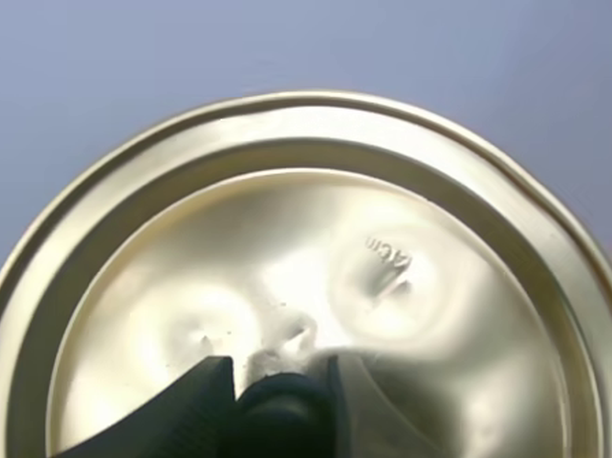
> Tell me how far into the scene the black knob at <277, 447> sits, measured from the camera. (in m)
Roughly 0.110 m.
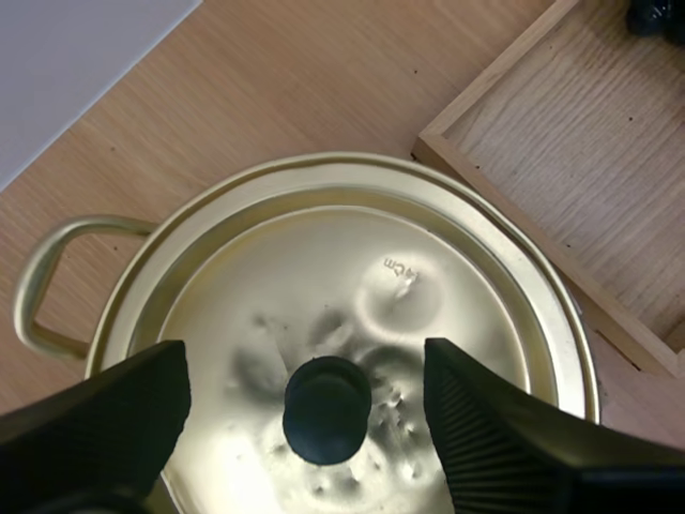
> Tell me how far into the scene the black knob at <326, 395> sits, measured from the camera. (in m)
Roughly 0.112 m.
